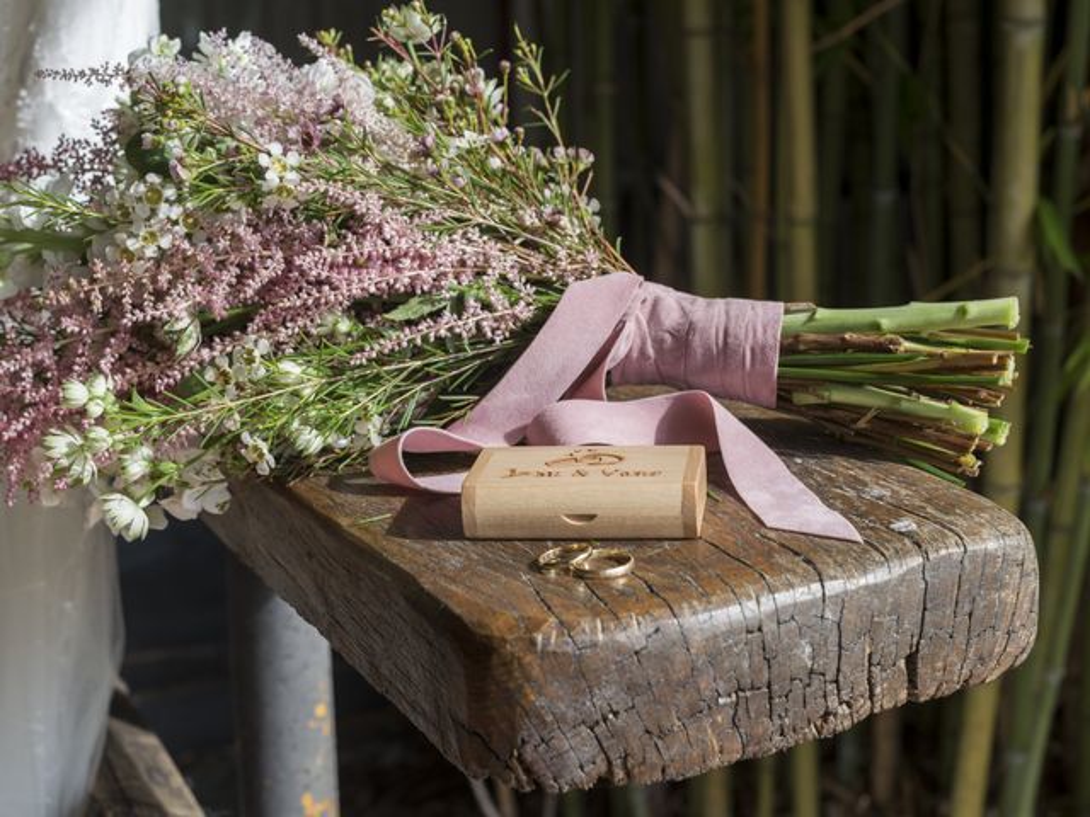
1. I need to know which of the pair of gold rings and the pink satin ribbon is farther from the camera.
[A] the pink satin ribbon
[B] the pair of gold rings
[A] the pink satin ribbon
2. distance from the pink satin ribbon at pixel (636, 354) to the pair of gold rings at pixel (586, 560)?
[A] 16.6 cm
[B] 9.4 cm
[A] 16.6 cm
3. Which is further off, the weathered wood plank at pixel (658, 625) or the green stem at pixel (906, 317)?
[A] the weathered wood plank
[B] the green stem
[B] the green stem
4. What's the range from the camera to the engraved wooden box lid?
[A] 156.9 cm
[B] 77.9 cm
[B] 77.9 cm
5. Give me the depth of the spot at pixel (770, 375).
[A] 186.9 cm
[B] 88.3 cm
[B] 88.3 cm
